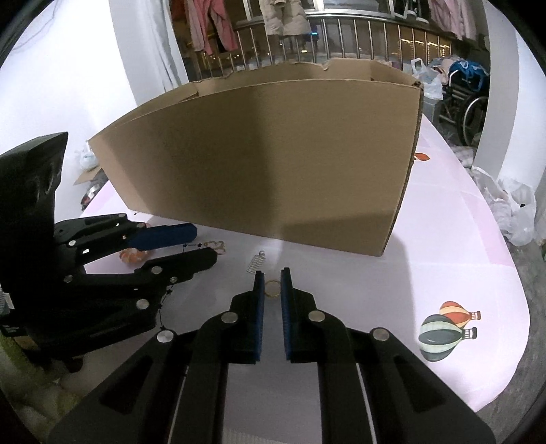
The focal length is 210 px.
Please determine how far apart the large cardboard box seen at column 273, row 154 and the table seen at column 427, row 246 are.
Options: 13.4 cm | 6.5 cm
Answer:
13.4 cm
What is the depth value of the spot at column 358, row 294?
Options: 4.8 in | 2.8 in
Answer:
4.8 in
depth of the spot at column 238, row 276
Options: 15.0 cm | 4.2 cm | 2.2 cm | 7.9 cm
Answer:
15.0 cm
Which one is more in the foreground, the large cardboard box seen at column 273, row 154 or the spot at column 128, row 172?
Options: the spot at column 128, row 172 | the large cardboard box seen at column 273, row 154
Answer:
the large cardboard box seen at column 273, row 154
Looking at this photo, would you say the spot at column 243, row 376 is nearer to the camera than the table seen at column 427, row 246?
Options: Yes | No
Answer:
Yes
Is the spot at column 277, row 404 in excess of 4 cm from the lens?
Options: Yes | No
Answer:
Yes
